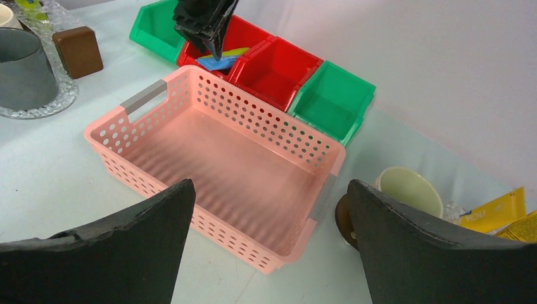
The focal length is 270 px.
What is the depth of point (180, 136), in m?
0.452
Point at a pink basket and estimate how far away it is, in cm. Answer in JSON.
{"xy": [213, 137], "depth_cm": 46.6}
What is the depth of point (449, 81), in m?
0.556
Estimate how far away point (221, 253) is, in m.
0.349
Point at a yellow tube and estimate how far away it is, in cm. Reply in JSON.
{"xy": [502, 211], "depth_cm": 29.2}
